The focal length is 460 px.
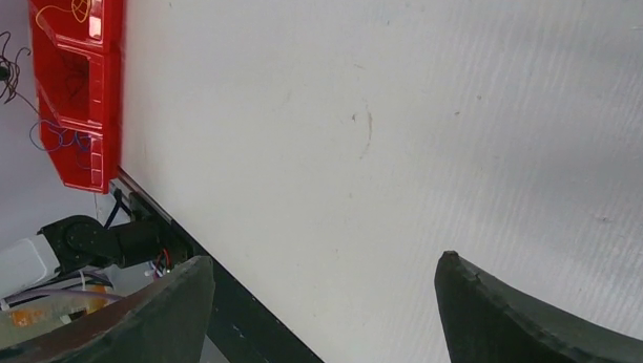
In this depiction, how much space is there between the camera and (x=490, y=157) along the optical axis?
261 mm

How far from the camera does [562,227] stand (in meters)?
0.237

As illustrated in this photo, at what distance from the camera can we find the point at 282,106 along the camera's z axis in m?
0.397

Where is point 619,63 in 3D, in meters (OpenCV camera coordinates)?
(0.136, -0.054, 0.207)

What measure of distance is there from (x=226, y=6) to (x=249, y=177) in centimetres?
16.3

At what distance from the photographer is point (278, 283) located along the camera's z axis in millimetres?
453

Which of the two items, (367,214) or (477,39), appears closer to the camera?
(477,39)

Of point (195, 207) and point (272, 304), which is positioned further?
point (195, 207)

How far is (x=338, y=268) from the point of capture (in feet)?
1.242

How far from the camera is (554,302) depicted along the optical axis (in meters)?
0.246

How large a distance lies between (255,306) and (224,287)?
2.70 inches

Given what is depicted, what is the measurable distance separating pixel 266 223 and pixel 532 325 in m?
0.382

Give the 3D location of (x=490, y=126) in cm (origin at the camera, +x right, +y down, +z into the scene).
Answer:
(9.6, -3.2, 25.8)

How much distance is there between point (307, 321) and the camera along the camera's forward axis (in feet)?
1.403

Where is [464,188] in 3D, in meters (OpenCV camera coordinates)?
(0.087, 0.004, 0.276)

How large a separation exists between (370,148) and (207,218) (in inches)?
11.33

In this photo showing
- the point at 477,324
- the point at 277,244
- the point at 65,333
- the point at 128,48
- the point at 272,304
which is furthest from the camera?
the point at 128,48

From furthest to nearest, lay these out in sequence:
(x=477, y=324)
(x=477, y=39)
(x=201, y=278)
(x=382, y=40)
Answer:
(x=382, y=40), (x=477, y=39), (x=201, y=278), (x=477, y=324)

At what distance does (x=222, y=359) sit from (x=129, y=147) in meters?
0.348

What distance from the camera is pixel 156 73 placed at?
0.573m

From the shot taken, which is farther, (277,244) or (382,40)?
(277,244)

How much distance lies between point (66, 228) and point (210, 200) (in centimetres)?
21.3

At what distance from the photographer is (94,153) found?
0.711 meters
